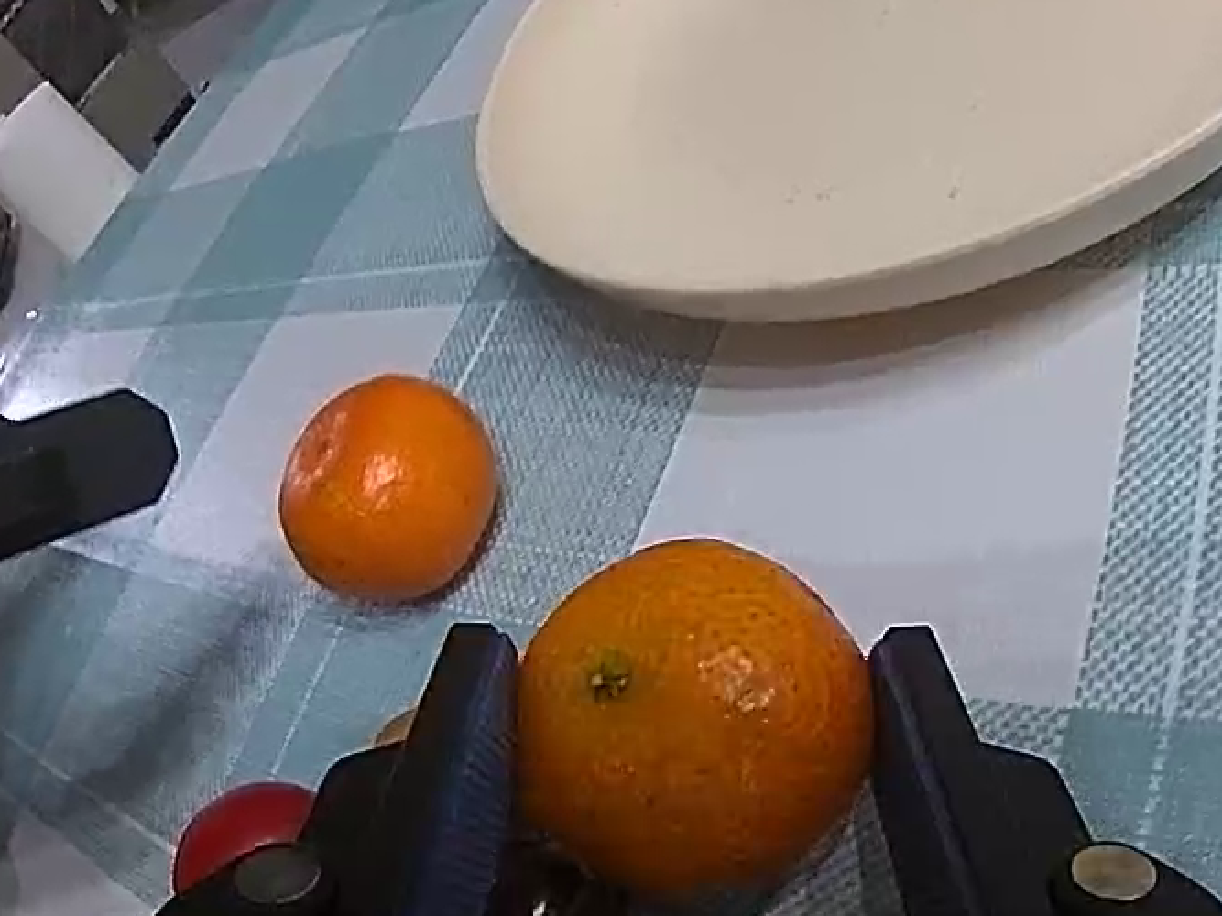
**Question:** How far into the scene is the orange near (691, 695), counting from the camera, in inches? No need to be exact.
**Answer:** Roughly 4in.

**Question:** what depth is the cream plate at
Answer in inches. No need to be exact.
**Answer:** Roughly 10in.

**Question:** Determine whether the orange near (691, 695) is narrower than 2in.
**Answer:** Yes.

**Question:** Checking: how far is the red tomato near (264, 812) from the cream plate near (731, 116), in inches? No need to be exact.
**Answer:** Roughly 7in.

